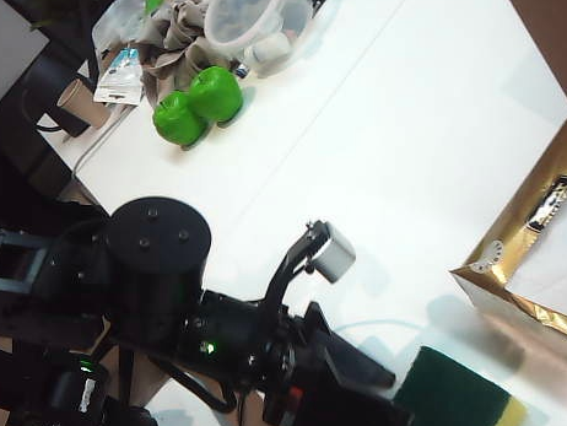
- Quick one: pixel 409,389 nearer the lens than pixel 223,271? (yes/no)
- yes
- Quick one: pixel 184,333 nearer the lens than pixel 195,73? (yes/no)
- yes
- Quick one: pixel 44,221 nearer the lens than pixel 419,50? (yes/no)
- no
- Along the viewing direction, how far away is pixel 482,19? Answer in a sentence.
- Looking through the camera, pixel 482,19 is about 59.6 cm away.
